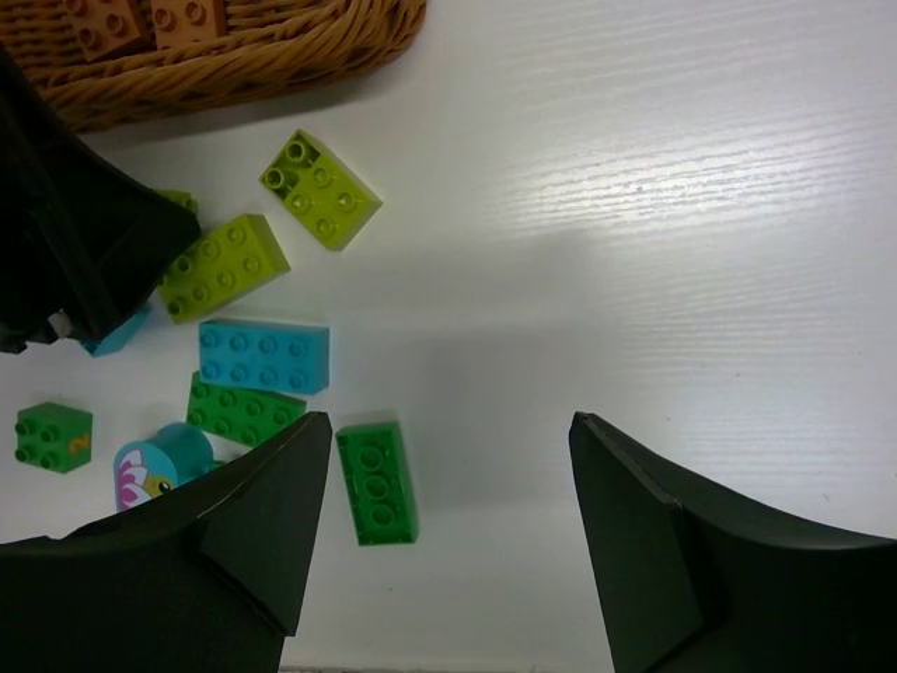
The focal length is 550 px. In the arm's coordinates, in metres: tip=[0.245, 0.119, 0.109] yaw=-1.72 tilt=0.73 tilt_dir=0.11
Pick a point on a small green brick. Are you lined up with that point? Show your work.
Small green brick: pixel (53, 433)
Spot straight below the gripper: (506, 349)
Error right in the image ≈ -0.248 m
Error up in the image ≈ -0.051 m
Image right, in the arm's axes = (cos(yaw), sin(yaw)) = (cos(-1.72), sin(-1.72)) = (-0.149, -0.989)
Image up, in the arm's axes = (-sin(yaw), cos(yaw)) = (0.989, -0.149)
Move = error right * image right + error up * image up = -0.248 * (-0.149, -0.989) + (-0.051) * (0.989, -0.149) = (-0.013, 0.253) m
Target = tip + move = (0.245, 0.119) + (-0.013, 0.253) = (0.232, 0.372) m
Distance to move = sqrt((-0.013)^2 + 0.253^2) = 0.253 m
Lined up (within 0.02 m)? 0.253 >= 0.02, so no
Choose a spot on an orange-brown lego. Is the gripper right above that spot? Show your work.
Orange-brown lego: pixel (185, 21)
Spot straight below the gripper: (506, 349)
Error right in the image ≈ -0.144 m
Error up in the image ≈ 0.151 m
Image right, in the arm's axes = (cos(yaw), sin(yaw)) = (cos(-1.72), sin(-1.72)) = (-0.149, -0.989)
Image up, in the arm's axes = (-sin(yaw), cos(yaw)) = (0.989, -0.149)
Move = error right * image right + error up * image up = -0.144 * (-0.149, -0.989) + 0.151 * (0.989, -0.149) = (0.171, 0.120) m
Target = tip + move = (0.245, 0.119) + (0.171, 0.120) = (0.416, 0.239) m
Distance to move = sqrt(0.171^2 + 0.120^2) = 0.209 m
Lined up (within 0.02 m)? 0.209 >= 0.02, so no
